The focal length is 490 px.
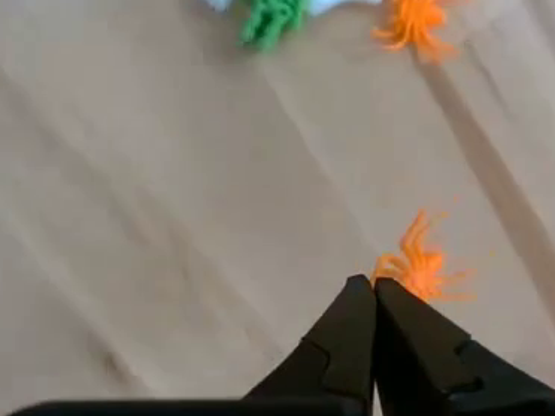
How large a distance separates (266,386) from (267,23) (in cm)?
11.5

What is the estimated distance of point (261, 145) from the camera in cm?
15.6

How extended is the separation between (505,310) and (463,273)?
0.02m

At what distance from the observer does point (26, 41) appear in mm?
147

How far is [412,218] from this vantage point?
6.43 inches

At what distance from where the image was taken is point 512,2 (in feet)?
0.50

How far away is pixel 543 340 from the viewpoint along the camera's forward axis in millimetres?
175

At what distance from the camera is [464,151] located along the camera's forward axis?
16.0cm

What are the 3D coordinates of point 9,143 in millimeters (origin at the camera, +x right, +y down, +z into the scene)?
(-78, -19, 152)

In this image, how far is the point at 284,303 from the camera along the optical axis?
0.543 feet

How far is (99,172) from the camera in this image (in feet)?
0.51

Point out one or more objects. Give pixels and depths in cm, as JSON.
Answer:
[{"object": "tiny orange spider", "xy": [419, 266], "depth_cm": 16.7}]

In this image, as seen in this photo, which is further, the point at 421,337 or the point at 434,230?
the point at 434,230

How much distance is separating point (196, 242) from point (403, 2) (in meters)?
0.10

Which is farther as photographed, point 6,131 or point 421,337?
point 6,131

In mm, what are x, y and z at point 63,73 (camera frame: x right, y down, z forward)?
(-62, -39, 149)

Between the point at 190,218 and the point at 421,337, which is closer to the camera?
the point at 421,337
